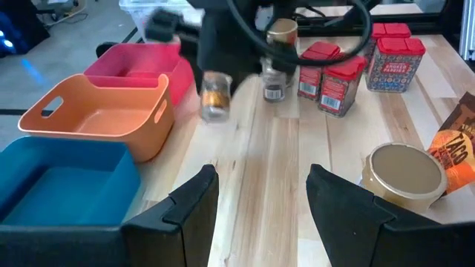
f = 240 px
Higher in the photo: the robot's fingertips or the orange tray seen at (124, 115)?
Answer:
The orange tray seen at (124, 115)
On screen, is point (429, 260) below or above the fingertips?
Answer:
Below
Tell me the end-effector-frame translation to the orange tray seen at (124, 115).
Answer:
23.1 cm to the left, 6.4 cm down and 34.6 cm forward
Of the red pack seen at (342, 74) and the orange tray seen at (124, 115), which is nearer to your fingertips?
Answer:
The red pack
